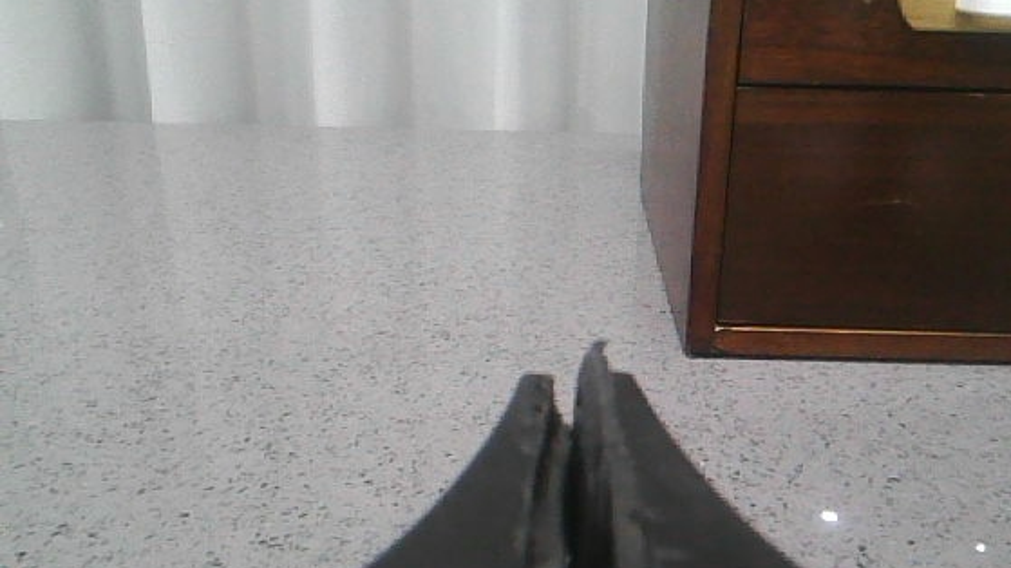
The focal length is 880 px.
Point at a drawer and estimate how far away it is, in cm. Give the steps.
Position in the image: (890, 210)
Edge pixels: (937, 331), (942, 92)
Size in the image = √((942 − 937)² + (331 − 92)²) = 239 px
Actual size ≈ 10.0 cm
Distance from the camera = focal length × actual size / size in the image = 880 × 10.0 / 239 = 36.8 cm
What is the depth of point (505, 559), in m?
0.068
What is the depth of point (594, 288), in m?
0.450
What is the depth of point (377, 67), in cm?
77.5
